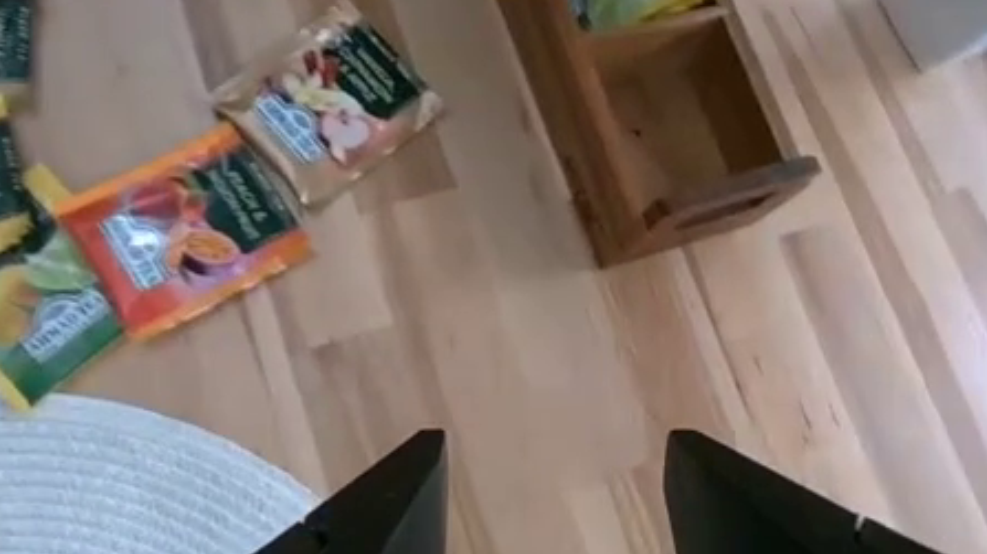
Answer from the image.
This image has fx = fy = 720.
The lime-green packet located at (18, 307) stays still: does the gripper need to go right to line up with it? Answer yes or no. no
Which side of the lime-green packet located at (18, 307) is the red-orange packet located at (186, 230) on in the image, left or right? right
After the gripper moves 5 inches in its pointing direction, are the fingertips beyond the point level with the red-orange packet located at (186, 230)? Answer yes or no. no
